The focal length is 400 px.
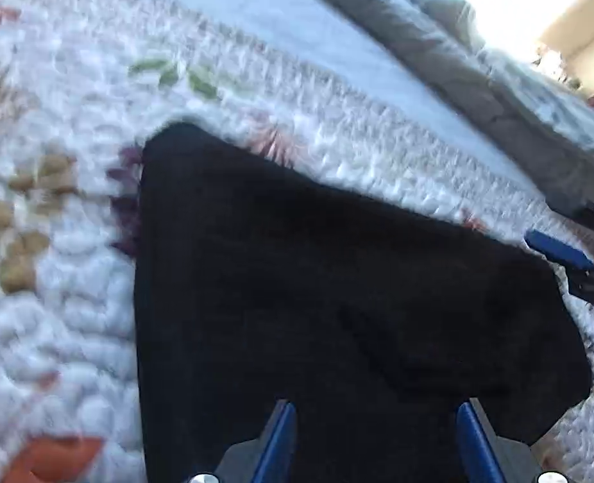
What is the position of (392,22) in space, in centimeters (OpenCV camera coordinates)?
(20.1, -54.5, 83.7)

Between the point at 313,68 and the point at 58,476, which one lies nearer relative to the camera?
the point at 58,476

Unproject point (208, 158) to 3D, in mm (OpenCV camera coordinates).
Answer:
(-55, -51, 235)

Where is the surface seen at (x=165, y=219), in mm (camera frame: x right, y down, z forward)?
(-72, -13, 205)

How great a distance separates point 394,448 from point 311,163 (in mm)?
261

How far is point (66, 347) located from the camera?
0.152 m

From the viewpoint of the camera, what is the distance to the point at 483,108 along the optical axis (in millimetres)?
824

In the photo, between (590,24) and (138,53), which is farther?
(590,24)

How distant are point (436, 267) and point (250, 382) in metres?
0.164

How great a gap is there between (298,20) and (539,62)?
157.9 cm

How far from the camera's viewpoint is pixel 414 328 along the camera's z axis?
224 millimetres

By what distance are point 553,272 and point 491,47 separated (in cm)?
86.7

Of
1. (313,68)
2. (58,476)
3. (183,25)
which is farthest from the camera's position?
(313,68)

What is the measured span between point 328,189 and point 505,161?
69.5 cm

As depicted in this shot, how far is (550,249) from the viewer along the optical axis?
0.297 meters

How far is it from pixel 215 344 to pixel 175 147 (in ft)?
0.445

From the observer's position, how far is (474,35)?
36.86 inches

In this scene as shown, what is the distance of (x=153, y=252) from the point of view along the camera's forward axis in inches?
7.65

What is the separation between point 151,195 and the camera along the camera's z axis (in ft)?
0.717

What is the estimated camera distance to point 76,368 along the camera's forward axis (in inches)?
5.85

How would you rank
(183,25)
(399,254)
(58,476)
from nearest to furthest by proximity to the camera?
(58,476)
(399,254)
(183,25)

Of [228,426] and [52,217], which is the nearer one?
[228,426]

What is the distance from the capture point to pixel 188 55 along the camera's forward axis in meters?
0.378
